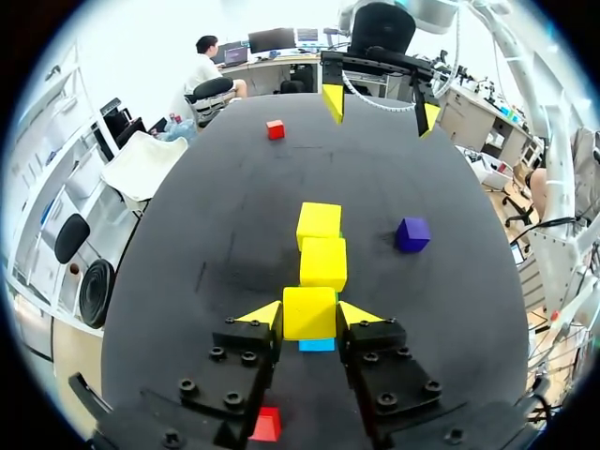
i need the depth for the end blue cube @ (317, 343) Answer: 14.8 cm from the camera.
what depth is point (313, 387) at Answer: Depth: 14.7 cm.
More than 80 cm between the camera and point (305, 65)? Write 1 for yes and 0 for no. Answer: 1
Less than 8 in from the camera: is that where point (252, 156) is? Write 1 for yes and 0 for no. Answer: 0
